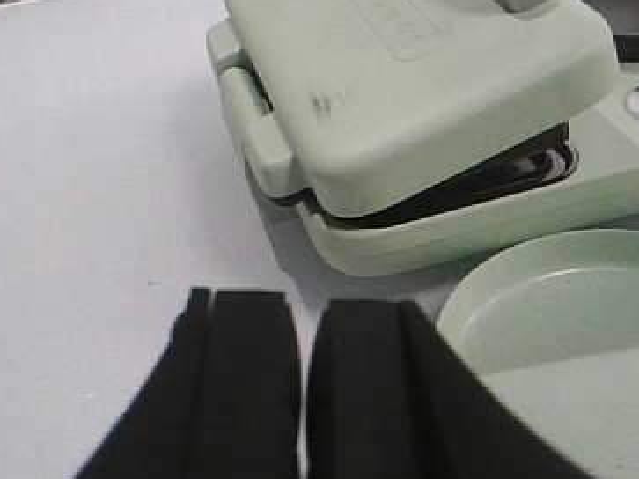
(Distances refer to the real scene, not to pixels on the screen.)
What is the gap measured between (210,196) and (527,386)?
9.61 inches

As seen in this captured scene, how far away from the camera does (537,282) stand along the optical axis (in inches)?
18.03

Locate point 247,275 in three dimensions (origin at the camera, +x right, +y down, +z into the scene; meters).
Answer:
(-0.041, 0.020, 0.497)

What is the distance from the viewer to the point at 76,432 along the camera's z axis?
0.425 m

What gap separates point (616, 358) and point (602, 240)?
7.0cm

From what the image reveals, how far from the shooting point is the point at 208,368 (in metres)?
0.097

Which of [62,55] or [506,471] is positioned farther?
[62,55]

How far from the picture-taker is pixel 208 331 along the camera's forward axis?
4.08 inches

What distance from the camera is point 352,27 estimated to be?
47.9 centimetres

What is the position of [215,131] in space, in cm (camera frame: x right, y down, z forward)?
(-7.5, -7.8, 62.1)

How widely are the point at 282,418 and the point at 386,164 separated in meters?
0.322

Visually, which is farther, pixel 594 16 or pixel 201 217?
pixel 201 217

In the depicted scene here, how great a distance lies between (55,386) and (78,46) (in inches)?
15.71

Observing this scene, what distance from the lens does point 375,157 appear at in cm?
40.4

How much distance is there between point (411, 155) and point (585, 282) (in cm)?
12.4

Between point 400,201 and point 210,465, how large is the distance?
1.185 ft

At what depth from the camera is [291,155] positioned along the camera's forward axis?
43.6 centimetres

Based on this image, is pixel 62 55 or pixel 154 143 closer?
pixel 154 143

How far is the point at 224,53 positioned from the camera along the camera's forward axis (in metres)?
0.534

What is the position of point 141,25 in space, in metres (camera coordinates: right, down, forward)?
(-0.162, -0.195, 0.772)

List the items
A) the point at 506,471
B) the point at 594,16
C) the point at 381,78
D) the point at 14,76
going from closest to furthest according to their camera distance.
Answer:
the point at 506,471 < the point at 594,16 < the point at 381,78 < the point at 14,76

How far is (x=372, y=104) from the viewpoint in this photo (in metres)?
0.424

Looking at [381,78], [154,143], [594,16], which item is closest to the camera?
[594,16]
